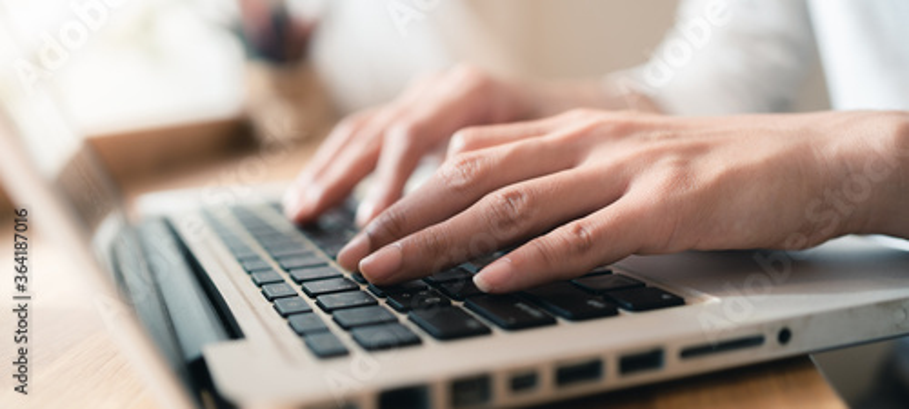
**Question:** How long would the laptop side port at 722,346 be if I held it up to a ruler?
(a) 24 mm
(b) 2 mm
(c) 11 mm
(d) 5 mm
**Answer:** (a)

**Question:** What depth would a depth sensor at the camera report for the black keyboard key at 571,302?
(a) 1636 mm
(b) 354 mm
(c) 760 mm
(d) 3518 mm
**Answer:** (b)

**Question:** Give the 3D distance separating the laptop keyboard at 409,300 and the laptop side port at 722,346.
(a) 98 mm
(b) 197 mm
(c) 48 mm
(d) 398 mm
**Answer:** (a)

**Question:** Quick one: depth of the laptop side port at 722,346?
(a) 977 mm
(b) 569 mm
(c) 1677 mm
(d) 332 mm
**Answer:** (d)

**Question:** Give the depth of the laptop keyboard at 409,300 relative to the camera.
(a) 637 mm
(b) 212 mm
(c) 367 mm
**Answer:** (c)

